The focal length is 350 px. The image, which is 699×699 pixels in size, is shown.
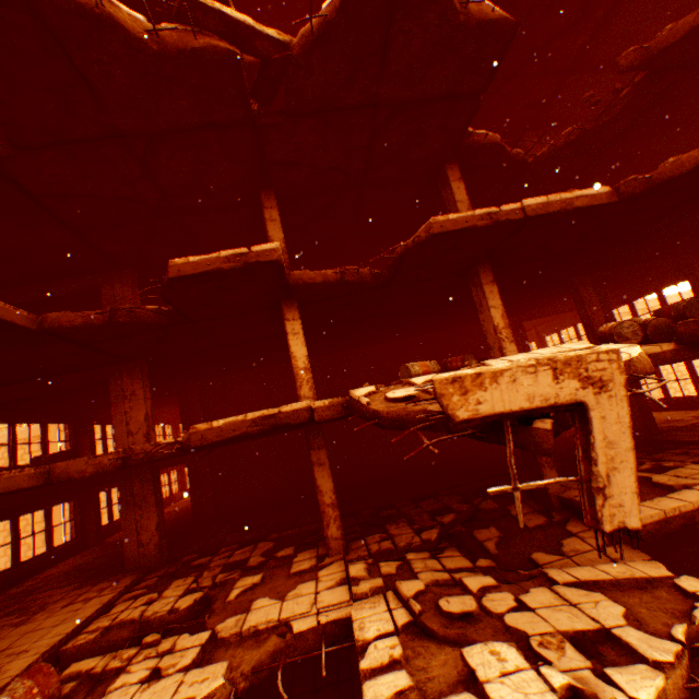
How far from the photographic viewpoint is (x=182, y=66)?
569 cm

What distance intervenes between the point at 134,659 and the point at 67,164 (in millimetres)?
8764

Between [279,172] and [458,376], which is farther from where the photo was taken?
[279,172]

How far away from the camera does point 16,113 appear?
5844mm

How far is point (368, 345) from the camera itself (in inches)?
632

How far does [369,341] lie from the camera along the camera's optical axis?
49.8 feet

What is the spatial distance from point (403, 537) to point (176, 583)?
5162 millimetres

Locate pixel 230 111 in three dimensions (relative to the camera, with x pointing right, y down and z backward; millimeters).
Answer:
(-2262, -4535, -6672)

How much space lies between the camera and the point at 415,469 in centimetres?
1470

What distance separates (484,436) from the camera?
3.62 meters

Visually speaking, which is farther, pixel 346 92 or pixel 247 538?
pixel 247 538

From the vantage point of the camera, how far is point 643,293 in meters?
15.1

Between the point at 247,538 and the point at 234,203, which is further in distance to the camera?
the point at 247,538

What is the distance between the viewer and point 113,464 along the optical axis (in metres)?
6.77

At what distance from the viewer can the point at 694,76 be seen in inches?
330

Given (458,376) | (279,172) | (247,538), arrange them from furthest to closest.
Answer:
1. (247,538)
2. (279,172)
3. (458,376)

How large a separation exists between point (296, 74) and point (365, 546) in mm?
9287

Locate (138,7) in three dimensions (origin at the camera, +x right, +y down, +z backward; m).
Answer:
(-4.15, -6.72, -6.86)

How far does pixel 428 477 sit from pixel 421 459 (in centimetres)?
298

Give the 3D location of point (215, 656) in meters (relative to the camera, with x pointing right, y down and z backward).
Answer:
(-1.85, 4.26, -4.84)

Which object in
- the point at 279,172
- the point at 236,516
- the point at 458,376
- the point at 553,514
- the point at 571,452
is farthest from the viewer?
the point at 236,516

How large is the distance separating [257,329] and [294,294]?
2584 millimetres

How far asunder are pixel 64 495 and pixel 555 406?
1689cm
